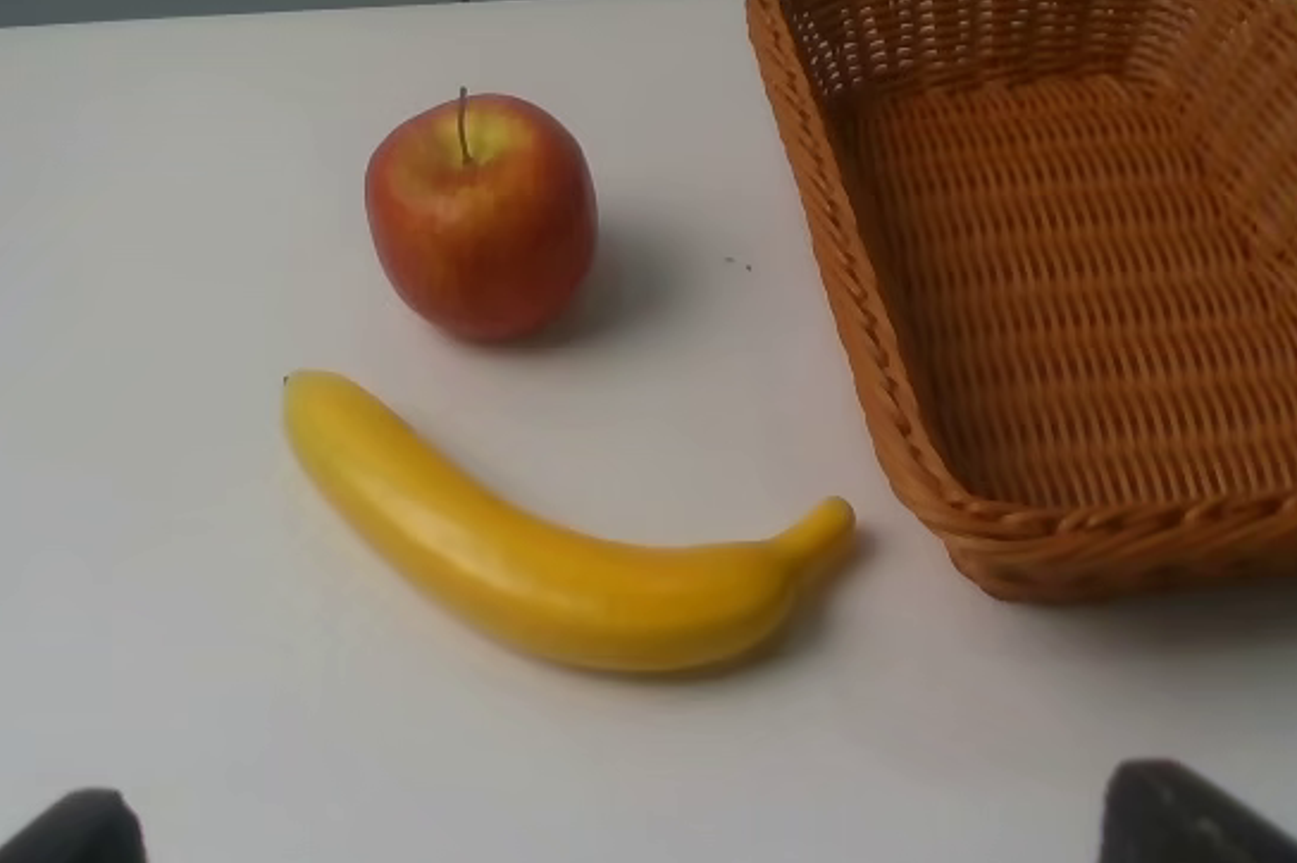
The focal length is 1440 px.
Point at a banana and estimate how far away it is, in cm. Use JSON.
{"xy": [549, 547], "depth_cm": 42.3}
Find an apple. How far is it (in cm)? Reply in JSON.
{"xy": [482, 215], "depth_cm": 46.7}
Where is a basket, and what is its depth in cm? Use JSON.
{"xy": [838, 246], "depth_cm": 45.3}
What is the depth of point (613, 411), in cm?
49.5
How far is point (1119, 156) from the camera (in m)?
0.55
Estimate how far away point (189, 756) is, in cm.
41.5
